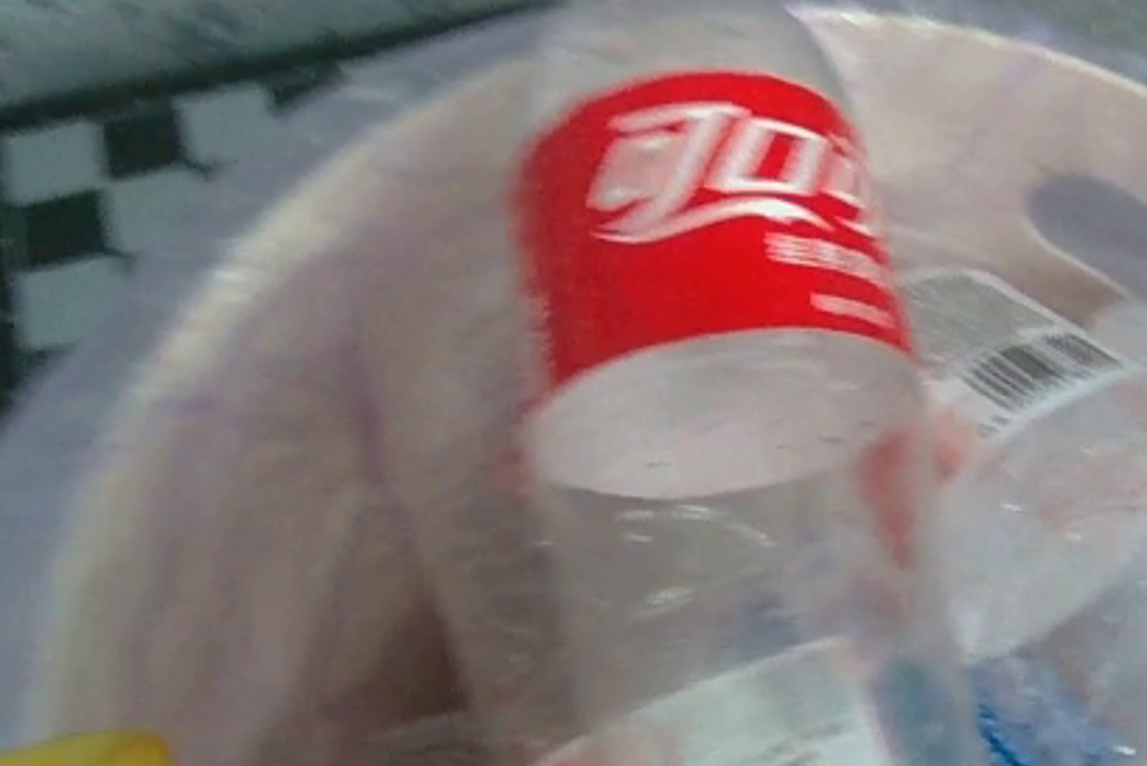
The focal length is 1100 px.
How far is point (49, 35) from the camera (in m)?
0.52
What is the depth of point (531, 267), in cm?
17.4
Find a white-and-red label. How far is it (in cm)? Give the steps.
Location: (696, 206)
Edges: (523, 241), (869, 202)
Span in pixels = sqrt((869 - 523)**2 + (241 - 202)**2) = 348 px
Real span ~ 5.5 cm
Depth = focal length * real span / span in pixels = 1100 * 5.5 / 348 = 17.4 cm
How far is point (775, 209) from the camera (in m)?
0.16
